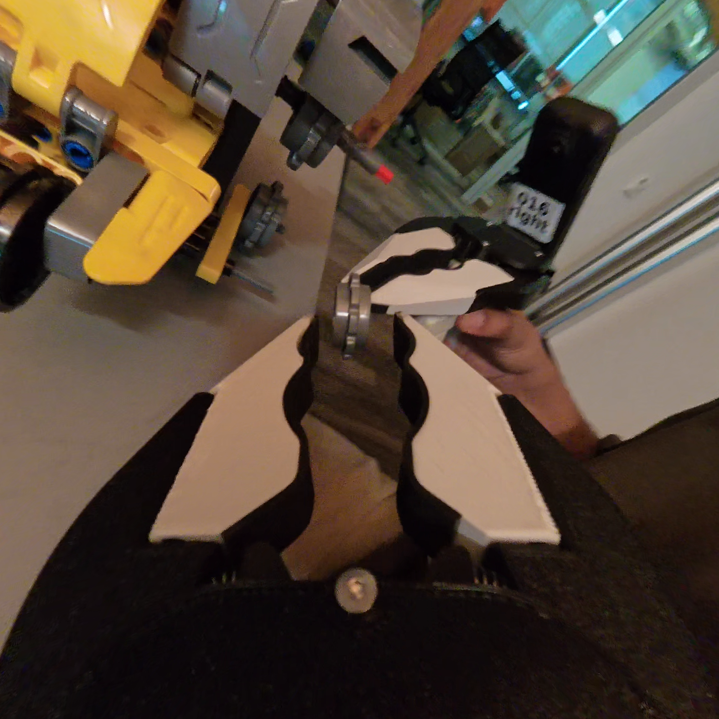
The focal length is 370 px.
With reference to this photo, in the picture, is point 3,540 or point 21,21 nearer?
point 21,21

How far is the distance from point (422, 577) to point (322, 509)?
0.072 m

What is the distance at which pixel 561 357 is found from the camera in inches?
104.13

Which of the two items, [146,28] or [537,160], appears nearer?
[146,28]

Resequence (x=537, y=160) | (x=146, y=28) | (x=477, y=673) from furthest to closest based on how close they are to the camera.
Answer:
(x=537, y=160), (x=146, y=28), (x=477, y=673)

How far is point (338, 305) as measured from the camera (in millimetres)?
159

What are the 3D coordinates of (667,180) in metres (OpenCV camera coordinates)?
(1.989, -1.158, 2.348)

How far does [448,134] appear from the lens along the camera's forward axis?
13.329 ft

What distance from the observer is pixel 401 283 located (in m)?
0.186

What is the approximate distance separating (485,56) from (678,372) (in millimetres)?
2847

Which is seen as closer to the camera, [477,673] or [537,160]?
[477,673]

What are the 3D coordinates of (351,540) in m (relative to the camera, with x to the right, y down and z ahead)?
(-0.004, 0.088, 0.179)

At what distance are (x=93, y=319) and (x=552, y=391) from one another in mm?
325

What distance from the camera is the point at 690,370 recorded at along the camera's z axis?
1.908 metres

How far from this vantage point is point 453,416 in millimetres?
88

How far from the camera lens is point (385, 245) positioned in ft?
0.686

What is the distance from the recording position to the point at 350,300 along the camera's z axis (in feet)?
0.524

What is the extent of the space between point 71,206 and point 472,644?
0.102 meters

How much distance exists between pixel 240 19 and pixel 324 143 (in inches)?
1.79

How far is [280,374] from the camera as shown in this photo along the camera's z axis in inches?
3.99

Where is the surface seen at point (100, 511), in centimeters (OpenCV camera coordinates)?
(-4.7, 2.7, 6.7)

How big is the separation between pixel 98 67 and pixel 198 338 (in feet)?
0.328

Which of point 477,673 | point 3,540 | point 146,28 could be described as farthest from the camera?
point 3,540
